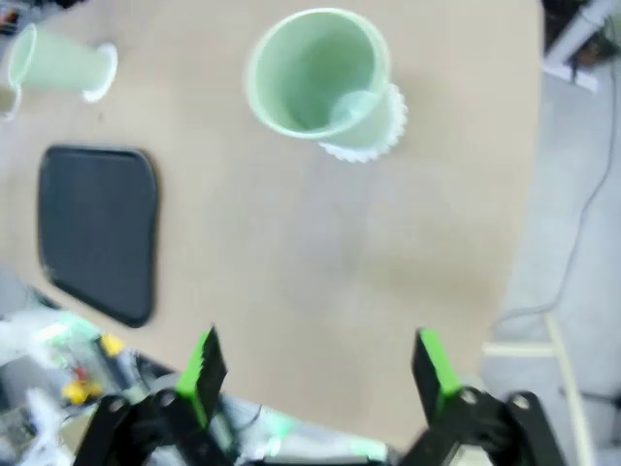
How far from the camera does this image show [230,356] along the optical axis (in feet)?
1.446

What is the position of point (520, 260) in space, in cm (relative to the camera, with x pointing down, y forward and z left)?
(7.2, 114.8, -76.4)

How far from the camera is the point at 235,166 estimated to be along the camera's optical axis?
1.308ft

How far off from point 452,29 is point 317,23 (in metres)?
0.190

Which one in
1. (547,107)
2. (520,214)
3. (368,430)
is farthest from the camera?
(547,107)

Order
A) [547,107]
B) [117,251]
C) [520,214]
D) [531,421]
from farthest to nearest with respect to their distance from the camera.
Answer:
[547,107] → [117,251] → [520,214] → [531,421]

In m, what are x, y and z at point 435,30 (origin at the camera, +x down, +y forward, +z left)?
(-0.220, 0.309, -0.128)

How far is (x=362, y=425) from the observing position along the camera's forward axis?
0.396 metres

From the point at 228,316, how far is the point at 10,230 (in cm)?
65.1

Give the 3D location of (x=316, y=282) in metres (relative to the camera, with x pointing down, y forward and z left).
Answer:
(0.046, 0.387, -0.004)

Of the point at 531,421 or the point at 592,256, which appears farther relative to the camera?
the point at 592,256

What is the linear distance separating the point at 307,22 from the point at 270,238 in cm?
24.5

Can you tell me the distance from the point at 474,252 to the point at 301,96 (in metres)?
0.224

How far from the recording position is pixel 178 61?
0.406m

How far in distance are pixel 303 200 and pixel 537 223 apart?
110.5 centimetres

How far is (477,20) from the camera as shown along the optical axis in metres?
0.293

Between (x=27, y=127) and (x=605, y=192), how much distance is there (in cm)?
177.3

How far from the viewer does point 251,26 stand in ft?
1.211

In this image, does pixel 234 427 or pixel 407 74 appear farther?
pixel 234 427

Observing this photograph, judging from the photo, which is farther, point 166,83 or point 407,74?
point 166,83

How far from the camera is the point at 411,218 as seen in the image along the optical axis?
0.346 metres

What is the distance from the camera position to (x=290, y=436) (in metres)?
0.584

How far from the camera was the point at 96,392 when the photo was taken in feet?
2.560
